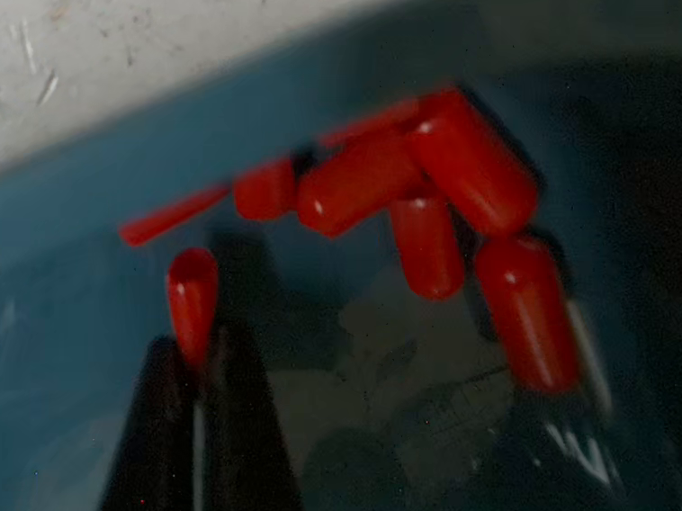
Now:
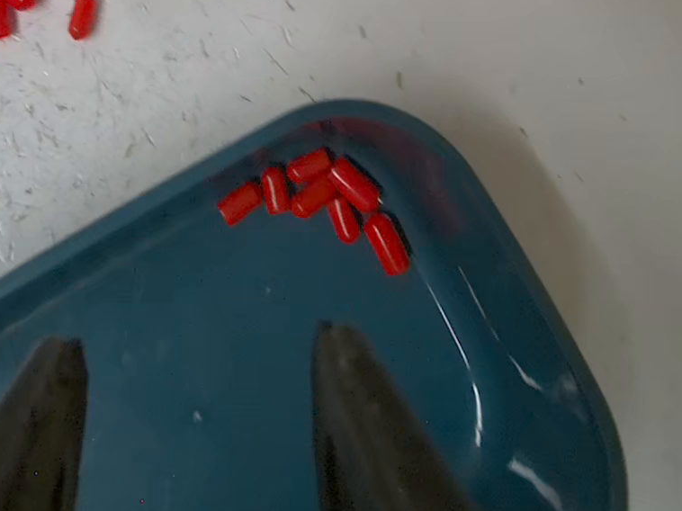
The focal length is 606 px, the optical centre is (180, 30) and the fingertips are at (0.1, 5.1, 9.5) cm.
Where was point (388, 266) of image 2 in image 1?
[526, 371]
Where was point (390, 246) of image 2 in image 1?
[538, 323]
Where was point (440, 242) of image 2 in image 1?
[667, 322]
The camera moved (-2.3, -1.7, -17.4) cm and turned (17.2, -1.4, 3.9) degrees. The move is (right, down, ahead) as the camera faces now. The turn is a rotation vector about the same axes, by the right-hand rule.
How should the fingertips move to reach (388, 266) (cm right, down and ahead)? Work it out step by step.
Same point in image 1: (526, 371)
Lens distortion: small
With the camera's turn undone = (526, 371) rotated by (-17.2, 1.4, -3.9) degrees = (676, 644)
Shift in y = 644 - 266 = 378 px
Pixels from centre = 644 - 30 = 614 px
Depth = (focal length * move down - pixels from centre * move ahead) / shift = (606 * (-1.7) - 614 * (-17.4)) / 378 = (-1030.2 - (-10683.6)) / 378 = 9653.4 / 378 = 25.5 cm
Right of the camera: about 8.8 cm
Down from the camera: about 9.3 cm
From the fingertips = (right, down, depth) - fingertips = (8.8, 9.3, 25.5) - (0.1, 5.1, 9.5) = (8.7, 4.2, 16.0) cm
Between the fingers? no
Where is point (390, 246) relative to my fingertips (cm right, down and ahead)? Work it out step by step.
Same point in image 1: (538, 323)
Lens distortion: small
With the camera's turn undone = (538, 323) rotated by (-17.2, 1.4, -3.9) degrees = (673, 568)
Shift in y = 568 - 246 = 322 px
Pixels from centre = 568 - 30 = 538 px
Depth = (focal length * move down - pixels from centre * move ahead) / shift = (606 * (-1.7) - 538 * (-17.4)) / 322 = (-1030.2 - (-9361.2)) / 322 = 8331 / 322 = 25.9 cm
Right of the camera: about 8.9 cm
Down from the camera: about 8.6 cm
From the fingertips = (right, down, depth) - fingertips = (8.9, 8.6, 25.9) - (0.1, 5.1, 9.5) = (8.8, 3.5, 16.4) cm
Between the fingers? no
